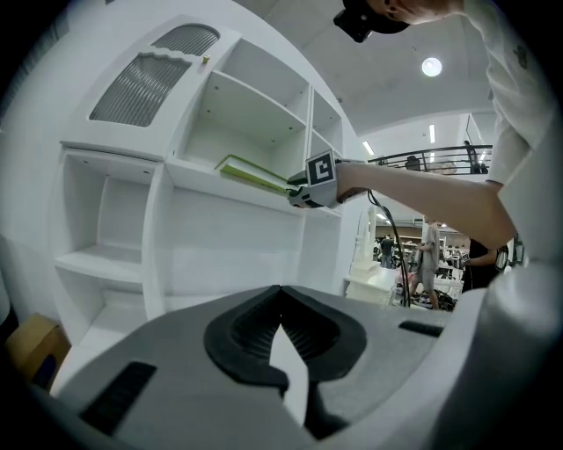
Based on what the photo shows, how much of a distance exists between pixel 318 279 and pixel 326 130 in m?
0.901

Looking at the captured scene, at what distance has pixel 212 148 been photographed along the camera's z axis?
463 mm

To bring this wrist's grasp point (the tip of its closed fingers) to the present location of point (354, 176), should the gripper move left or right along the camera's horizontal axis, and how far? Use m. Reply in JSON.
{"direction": "right", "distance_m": 0.113}

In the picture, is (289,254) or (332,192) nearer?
(332,192)

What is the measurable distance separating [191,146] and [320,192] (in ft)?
1.706

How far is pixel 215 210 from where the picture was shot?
501 mm

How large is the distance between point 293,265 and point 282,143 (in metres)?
0.664

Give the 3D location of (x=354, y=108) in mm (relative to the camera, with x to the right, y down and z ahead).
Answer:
(2234, -3485, 2961)

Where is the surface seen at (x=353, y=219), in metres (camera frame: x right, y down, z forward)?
(0.715, -0.040, 1.225)

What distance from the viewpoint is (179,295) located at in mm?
406

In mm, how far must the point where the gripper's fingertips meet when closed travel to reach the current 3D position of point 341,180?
186

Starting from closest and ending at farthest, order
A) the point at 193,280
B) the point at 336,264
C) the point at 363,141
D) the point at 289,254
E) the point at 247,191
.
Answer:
the point at 247,191 < the point at 193,280 < the point at 336,264 < the point at 289,254 < the point at 363,141

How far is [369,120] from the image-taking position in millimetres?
3163

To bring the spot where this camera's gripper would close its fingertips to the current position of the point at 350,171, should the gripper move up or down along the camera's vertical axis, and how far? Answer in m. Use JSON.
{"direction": "up", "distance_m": 0.139}

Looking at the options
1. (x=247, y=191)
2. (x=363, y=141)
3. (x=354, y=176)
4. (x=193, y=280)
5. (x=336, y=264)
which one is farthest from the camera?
(x=363, y=141)

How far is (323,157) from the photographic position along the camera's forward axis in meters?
0.196

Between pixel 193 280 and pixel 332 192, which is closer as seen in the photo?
pixel 332 192

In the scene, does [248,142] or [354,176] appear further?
[248,142]

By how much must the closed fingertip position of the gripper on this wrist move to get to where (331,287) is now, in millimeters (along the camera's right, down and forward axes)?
(244, 273, 498)

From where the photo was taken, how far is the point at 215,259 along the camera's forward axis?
50.4cm

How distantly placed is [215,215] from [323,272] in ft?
1.911

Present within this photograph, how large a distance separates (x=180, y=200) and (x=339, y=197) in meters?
0.511

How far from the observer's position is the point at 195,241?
457 millimetres

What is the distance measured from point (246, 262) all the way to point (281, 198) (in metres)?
0.349

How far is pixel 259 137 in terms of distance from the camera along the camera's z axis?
555 millimetres

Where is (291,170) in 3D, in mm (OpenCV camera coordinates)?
(41, -207, 493)

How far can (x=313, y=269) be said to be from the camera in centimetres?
70.6
